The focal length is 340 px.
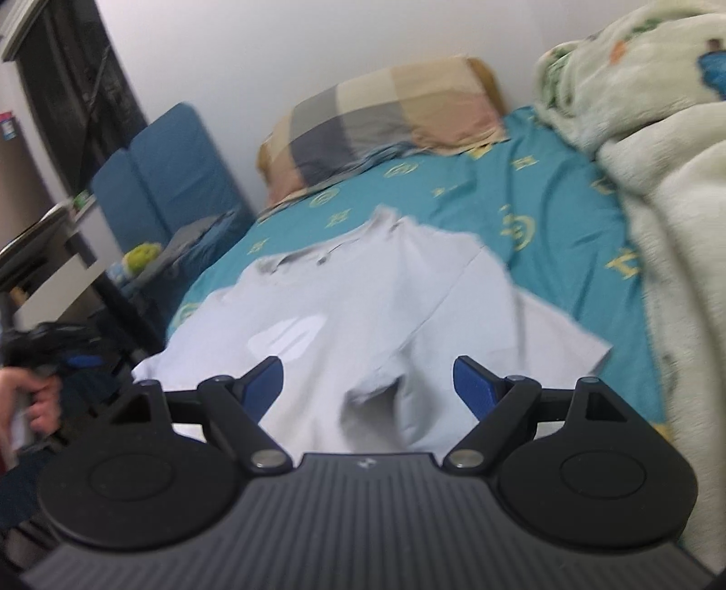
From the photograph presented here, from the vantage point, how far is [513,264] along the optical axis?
0.349 metres

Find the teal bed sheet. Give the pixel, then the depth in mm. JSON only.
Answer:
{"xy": [558, 195], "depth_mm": 401}

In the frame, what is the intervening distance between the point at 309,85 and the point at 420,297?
1008 mm

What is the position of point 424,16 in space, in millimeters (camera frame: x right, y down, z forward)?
(185, -881, 851)

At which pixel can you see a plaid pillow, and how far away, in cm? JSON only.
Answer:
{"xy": [386, 118], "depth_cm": 83.2}

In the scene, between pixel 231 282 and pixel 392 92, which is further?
pixel 392 92

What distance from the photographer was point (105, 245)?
4.599 feet

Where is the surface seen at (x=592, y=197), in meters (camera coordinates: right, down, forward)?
(0.287, -0.108, 0.355)

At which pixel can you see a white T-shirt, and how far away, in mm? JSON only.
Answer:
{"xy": [363, 291], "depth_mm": 379}

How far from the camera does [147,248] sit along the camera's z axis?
1057 millimetres

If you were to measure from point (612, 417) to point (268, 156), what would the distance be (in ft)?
3.751

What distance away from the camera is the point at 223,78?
100.3cm

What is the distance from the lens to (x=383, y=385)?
0.202 metres

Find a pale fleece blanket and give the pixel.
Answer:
[672,182]

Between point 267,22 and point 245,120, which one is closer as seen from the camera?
point 267,22

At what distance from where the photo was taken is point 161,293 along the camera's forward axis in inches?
37.81

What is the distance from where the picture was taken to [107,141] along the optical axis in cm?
119.9

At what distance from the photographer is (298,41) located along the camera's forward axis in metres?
0.928

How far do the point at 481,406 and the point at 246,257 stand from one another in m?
0.655

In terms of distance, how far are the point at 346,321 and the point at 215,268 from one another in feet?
1.645

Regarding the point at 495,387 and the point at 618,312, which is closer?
the point at 495,387
